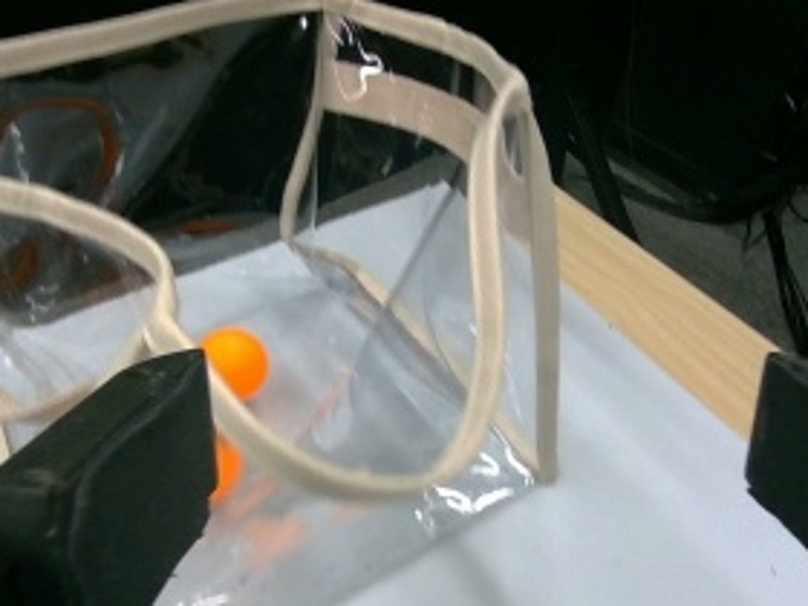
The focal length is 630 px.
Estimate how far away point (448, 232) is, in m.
0.224
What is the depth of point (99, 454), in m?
0.063
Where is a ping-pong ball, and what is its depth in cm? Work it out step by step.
Pixel: (238, 353)
Opposite edges: (214, 332), (265, 383)
Size in pixels = sqrt((265 - 214)^2 + (383 - 332)^2) = 72 px
Physical size: about 4.1 cm
Distance from the camera = focal length * physical size / size in pixels = 630 * 4.1 / 72 = 35.9 cm
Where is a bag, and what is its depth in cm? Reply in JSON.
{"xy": [125, 183], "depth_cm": 31.5}
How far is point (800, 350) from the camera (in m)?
1.250
